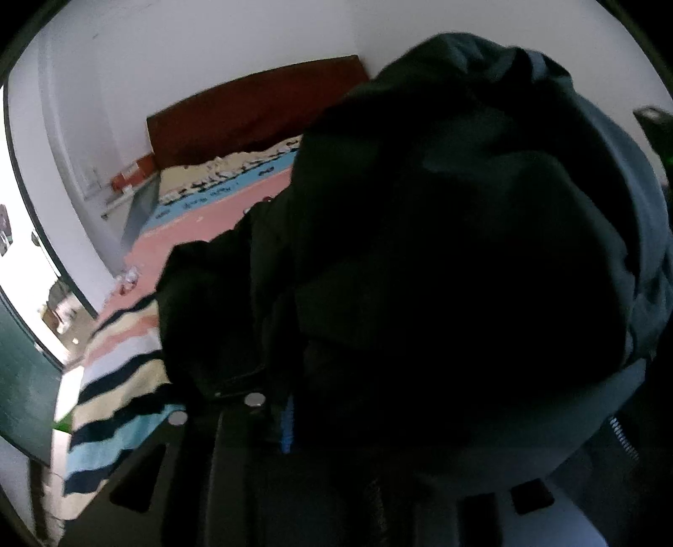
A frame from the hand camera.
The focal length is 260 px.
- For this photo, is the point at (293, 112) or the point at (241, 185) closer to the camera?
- That's the point at (241, 185).
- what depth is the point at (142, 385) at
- It's 25.1 cm away.
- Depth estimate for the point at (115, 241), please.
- Close to 97.3 cm.
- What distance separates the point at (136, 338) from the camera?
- I'd estimate 32.2 cm.
